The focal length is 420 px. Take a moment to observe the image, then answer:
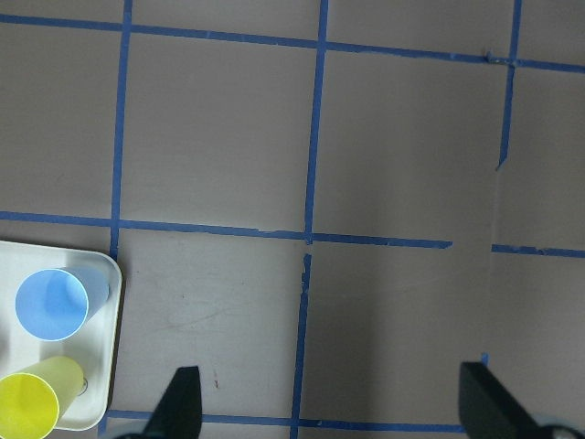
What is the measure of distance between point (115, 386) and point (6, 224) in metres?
0.240

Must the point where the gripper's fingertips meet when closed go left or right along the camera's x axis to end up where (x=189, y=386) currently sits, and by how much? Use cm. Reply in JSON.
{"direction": "left", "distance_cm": 4.5}

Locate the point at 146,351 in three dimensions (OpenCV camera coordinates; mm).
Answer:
(-187, 166, 528)

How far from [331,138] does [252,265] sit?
0.615 ft

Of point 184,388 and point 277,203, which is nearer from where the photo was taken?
point 184,388

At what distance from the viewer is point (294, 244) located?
53.3cm

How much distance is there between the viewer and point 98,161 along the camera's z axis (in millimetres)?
517

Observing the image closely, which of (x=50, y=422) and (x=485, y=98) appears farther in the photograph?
(x=485, y=98)

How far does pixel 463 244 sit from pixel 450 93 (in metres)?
0.193

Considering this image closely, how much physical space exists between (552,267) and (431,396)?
0.231 meters

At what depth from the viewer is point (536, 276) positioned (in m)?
0.551

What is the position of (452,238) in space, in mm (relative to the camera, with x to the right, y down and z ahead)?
(201, 25, 543)

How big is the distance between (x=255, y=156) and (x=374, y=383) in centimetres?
32.7

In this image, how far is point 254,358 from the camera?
0.536 meters

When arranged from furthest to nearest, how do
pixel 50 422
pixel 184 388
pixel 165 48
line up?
pixel 165 48 → pixel 50 422 → pixel 184 388

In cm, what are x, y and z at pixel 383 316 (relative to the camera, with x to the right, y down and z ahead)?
(11.1, 12.6, 54.2)

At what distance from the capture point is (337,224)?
534 millimetres

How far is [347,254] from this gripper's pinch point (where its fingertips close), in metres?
0.380

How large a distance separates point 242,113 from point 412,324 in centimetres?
34.3

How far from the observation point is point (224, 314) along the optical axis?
532 mm

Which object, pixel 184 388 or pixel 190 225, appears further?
pixel 190 225

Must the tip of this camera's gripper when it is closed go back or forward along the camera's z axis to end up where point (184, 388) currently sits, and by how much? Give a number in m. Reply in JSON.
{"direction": "back", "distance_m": 0.032}

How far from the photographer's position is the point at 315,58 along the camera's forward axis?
20.68 inches

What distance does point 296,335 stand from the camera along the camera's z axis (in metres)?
0.537

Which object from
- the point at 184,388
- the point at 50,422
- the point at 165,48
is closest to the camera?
the point at 184,388

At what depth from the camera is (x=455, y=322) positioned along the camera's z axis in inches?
21.55

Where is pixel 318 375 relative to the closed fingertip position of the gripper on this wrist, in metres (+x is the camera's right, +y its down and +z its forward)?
(0.016, 0.142, 0.380)
